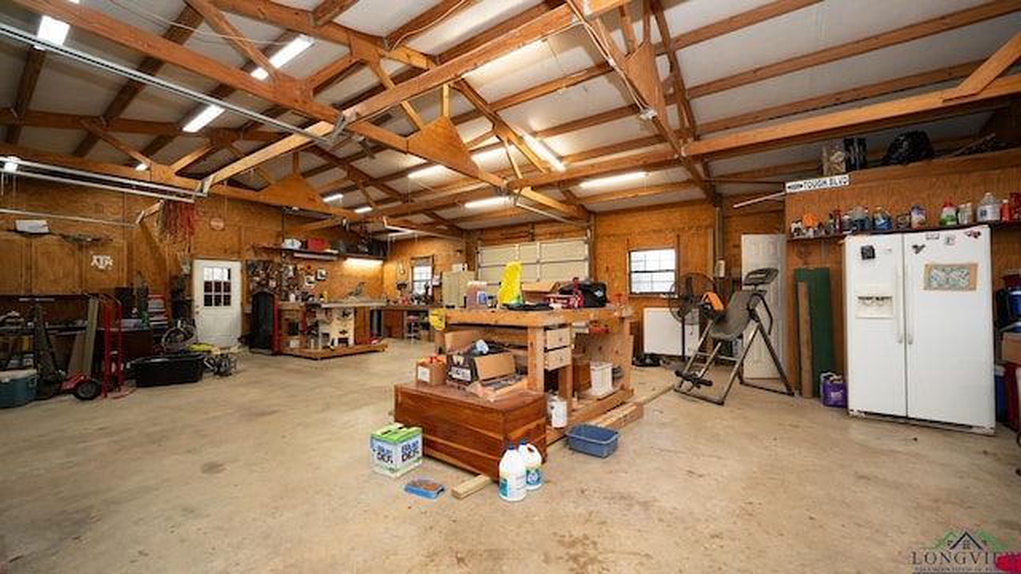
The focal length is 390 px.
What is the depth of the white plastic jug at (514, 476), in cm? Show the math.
Endpoints: (510, 444), (513, 501)
Physical size ≈ 31.6 cm
Size in pixels = √((513 - 510)² + (501 - 444)²) = 57 px
Depth = focal length · physical size / size in pixels = 390 · 31.6 / 57 = 216.2 cm
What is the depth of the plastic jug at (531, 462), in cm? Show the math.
Endpoints: (524, 439), (535, 489)
Physical size ≈ 29.6 cm
Size in pixels = √((535 - 524)² + (489 - 439)²) = 51 px
Depth = focal length · physical size / size in pixels = 390 · 29.6 / 51 = 226.4 cm
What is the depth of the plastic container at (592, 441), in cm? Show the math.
Endpoints: (565, 434), (617, 445)
Physical size ≈ 38.2 cm
Size in pixels = √((617 - 565)² + (445 - 434)²) = 53 px
Depth = focal length · physical size / size in pixels = 390 · 38.2 / 53 = 281.1 cm
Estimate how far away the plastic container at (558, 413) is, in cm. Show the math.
Endpoints: (556, 394), (557, 428)
Physical size ≈ 24.6 cm
Size in pixels = √((557 - 556)² + (428 - 394)²) = 34 px
Depth = focal length · physical size / size in pixels = 390 · 24.6 / 34 = 282.2 cm
